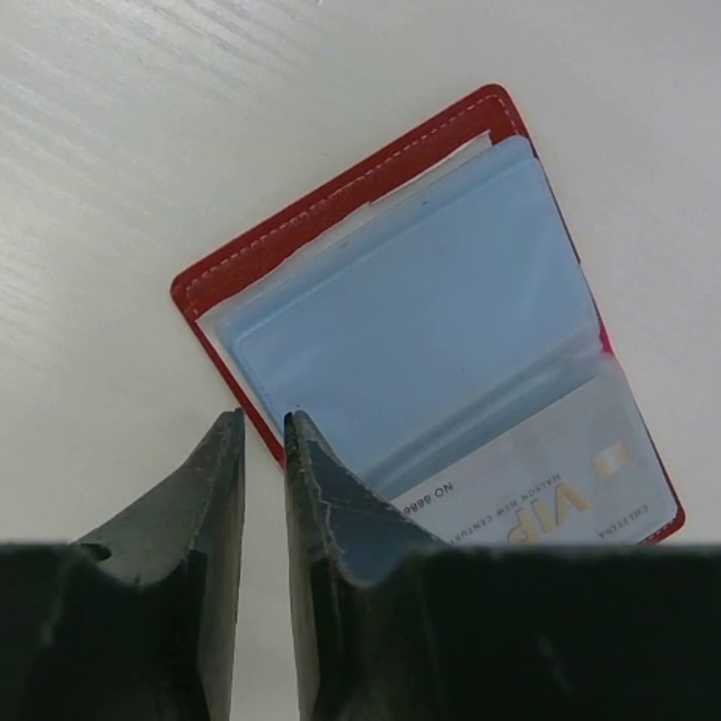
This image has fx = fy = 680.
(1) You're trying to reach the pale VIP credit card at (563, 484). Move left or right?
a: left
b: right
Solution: b
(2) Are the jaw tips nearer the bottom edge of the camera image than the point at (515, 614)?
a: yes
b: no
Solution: b
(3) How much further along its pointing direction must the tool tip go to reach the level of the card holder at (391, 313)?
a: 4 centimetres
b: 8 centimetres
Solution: a
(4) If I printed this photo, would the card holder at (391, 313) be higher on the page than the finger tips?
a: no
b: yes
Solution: b
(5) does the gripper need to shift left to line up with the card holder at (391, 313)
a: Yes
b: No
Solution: b
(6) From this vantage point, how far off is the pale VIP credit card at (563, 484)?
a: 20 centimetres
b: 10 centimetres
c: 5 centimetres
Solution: a
